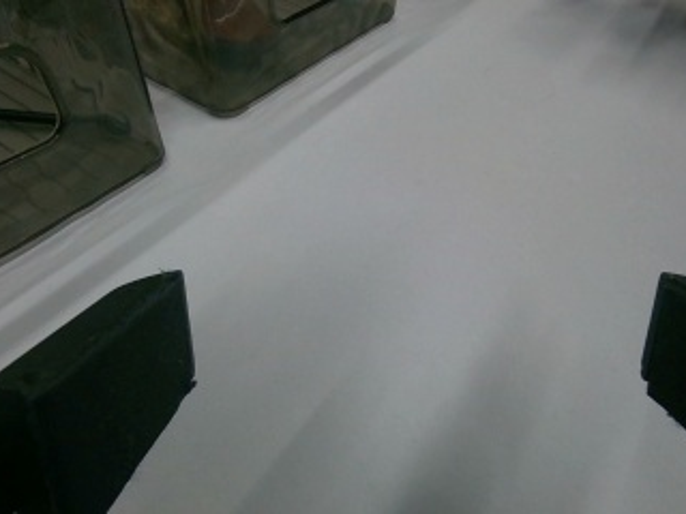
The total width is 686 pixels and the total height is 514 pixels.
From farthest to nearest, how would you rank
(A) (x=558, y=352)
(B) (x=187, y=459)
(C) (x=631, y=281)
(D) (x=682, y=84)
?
(D) (x=682, y=84)
(C) (x=631, y=281)
(A) (x=558, y=352)
(B) (x=187, y=459)

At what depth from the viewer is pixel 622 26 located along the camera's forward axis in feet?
1.008

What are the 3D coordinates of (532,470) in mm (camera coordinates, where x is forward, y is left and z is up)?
(127, -53, -60)

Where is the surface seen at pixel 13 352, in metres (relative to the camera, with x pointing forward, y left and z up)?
(0.145, 0.098, -0.028)

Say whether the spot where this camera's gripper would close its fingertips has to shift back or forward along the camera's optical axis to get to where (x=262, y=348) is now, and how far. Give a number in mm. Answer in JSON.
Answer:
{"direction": "forward", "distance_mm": 36}

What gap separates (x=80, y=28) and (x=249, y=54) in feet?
0.245

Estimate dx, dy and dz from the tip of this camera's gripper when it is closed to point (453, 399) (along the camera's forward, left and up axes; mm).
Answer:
(27, -16, -36)

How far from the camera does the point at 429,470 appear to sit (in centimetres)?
12.7

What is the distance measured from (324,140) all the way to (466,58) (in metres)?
0.117

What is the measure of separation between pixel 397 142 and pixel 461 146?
31 mm

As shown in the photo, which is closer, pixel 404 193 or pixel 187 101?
pixel 404 193

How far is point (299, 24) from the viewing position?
8.77 inches

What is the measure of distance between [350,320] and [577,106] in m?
0.185

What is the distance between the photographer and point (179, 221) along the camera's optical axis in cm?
18.1

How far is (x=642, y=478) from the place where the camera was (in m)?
0.126

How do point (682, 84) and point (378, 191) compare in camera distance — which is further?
point (682, 84)

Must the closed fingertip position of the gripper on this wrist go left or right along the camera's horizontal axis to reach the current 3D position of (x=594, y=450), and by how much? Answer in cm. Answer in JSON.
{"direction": "right", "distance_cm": 5.6}

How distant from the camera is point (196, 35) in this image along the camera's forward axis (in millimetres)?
192

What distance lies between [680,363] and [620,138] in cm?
19.2

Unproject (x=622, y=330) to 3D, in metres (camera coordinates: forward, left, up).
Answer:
(0.156, -0.098, -0.026)

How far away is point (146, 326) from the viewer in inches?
2.97

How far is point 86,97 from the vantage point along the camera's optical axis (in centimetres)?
15.9

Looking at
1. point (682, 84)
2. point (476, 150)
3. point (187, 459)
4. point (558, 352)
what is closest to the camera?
point (187, 459)

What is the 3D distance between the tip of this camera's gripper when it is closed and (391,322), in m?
0.046

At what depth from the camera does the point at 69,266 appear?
166 millimetres
